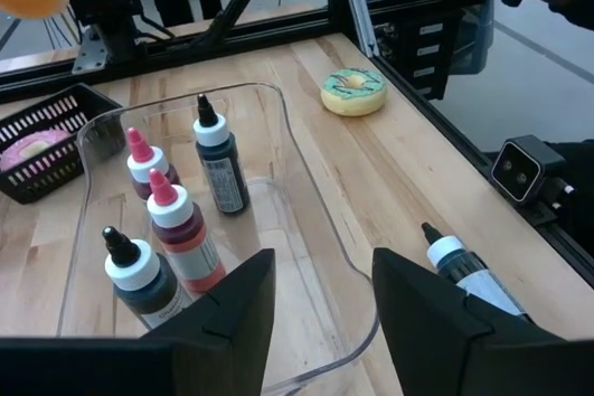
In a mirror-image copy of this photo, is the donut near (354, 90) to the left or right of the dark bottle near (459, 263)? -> right
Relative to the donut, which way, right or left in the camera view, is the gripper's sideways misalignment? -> left
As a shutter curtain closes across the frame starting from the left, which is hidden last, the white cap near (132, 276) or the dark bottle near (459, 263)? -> the dark bottle
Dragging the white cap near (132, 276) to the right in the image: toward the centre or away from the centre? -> toward the centre
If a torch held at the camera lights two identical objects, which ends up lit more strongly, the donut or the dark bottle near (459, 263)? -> the dark bottle
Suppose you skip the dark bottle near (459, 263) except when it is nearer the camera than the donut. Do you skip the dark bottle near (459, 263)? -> no
